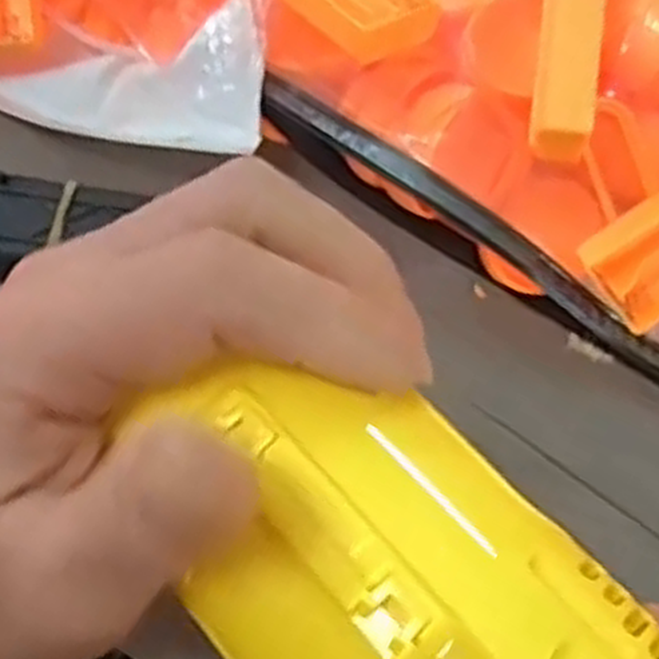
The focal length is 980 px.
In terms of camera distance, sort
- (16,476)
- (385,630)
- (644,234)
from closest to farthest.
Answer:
(385,630) → (16,476) → (644,234)

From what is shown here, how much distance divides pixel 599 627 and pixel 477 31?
8.55 inches

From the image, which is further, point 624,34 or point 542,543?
point 624,34

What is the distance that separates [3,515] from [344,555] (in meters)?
0.056

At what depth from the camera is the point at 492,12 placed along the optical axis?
31.2cm

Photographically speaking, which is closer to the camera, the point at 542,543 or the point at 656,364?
the point at 542,543

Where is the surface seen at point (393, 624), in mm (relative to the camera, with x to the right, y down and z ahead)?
(9, 41, 136)

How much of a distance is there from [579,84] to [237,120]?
0.110 meters

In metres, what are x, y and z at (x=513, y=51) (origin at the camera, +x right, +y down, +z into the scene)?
(0.059, -0.089, 0.312)

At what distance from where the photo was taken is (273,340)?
154mm

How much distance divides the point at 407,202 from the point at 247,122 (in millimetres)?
61

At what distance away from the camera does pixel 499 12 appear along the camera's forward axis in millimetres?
313

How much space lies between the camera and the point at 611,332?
0.323 metres

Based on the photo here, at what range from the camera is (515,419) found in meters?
0.333

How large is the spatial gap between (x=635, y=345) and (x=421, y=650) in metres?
0.212

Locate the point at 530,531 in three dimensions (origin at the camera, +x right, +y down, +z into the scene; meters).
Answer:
(0.032, 0.032, 0.155)

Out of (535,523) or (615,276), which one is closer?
(535,523)

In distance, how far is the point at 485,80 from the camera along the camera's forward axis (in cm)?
31.5

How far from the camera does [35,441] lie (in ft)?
0.512

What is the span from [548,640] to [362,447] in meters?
0.040

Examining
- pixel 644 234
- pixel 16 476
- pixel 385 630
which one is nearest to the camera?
pixel 385 630

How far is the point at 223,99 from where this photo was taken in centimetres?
32.0

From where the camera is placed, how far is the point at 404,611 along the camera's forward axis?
0.447 feet
